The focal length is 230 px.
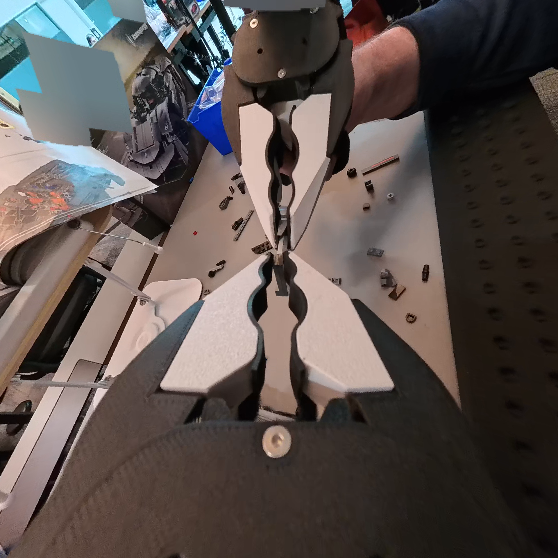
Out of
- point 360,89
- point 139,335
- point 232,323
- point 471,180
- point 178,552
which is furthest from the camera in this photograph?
point 139,335

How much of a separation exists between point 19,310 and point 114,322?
266mm

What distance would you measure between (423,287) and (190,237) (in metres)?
0.42

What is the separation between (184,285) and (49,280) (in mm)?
180

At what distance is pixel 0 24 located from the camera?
4117mm

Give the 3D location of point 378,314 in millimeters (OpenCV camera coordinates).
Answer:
(101, 36, 237)

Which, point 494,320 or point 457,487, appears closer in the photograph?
point 457,487

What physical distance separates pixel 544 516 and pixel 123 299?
1.962 feet

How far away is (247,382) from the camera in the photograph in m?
0.07

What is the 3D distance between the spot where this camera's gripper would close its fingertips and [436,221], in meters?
0.20

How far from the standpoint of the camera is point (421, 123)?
321 mm

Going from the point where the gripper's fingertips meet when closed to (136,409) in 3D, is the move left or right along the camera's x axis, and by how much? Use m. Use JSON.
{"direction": "left", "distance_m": 0.036}

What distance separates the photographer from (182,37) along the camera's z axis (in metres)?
2.29

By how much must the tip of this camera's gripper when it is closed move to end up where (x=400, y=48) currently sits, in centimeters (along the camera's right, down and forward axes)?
(10.9, -19.3, 6.0)

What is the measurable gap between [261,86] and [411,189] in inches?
8.39

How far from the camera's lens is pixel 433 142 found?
0.28m

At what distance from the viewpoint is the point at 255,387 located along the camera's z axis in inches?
3.03

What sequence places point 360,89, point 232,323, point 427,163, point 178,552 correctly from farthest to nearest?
point 427,163
point 360,89
point 232,323
point 178,552

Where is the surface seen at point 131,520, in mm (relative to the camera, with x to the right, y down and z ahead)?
(-25, 41, 39)

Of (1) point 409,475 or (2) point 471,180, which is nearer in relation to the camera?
(1) point 409,475

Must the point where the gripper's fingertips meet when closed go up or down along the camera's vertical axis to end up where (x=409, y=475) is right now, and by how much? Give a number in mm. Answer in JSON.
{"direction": "down", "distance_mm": 53}

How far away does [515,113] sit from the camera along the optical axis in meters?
0.24

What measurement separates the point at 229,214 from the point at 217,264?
114 millimetres

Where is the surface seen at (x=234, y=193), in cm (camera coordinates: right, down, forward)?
(-9.0, -17.3, 47.2)

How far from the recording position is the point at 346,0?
4.226 ft

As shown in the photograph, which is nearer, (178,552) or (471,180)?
(178,552)

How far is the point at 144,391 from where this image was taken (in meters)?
0.06
